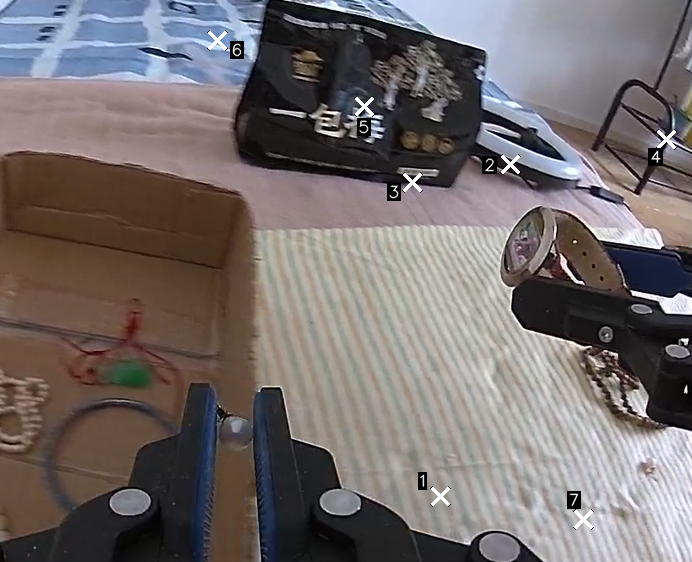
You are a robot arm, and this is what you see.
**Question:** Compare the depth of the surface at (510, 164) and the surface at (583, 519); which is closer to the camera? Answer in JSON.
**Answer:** {"result": "surface at (583, 519)"}

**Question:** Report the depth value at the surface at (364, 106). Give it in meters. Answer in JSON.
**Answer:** {"result_m": 0.465}

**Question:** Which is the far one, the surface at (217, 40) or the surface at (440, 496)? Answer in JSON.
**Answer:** {"result": "surface at (217, 40)"}

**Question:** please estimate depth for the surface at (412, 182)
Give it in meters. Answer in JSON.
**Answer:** {"result_m": 0.533}

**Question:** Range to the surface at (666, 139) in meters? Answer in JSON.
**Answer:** {"result_m": 1.696}

